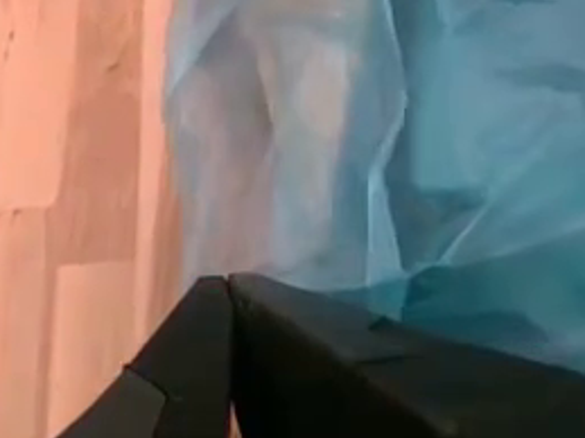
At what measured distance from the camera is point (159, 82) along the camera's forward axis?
404 mm

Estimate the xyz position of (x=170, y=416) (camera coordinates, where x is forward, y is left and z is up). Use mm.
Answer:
(65, 11, -18)

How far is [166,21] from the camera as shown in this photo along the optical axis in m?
0.42

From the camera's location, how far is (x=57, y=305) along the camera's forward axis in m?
0.37

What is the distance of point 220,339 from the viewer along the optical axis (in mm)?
83

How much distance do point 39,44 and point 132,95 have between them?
3.09 inches

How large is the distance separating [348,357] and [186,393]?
1.6 cm

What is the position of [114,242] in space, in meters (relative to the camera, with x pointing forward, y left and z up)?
(0.375, 0.094, -0.013)

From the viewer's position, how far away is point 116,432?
6.2 centimetres

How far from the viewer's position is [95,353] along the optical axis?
35.7cm

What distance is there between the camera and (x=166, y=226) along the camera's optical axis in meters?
0.37

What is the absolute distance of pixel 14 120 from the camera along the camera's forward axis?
41.1 centimetres

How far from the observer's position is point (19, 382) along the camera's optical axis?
357 millimetres

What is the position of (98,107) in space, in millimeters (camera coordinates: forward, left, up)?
(405, 111, 64)
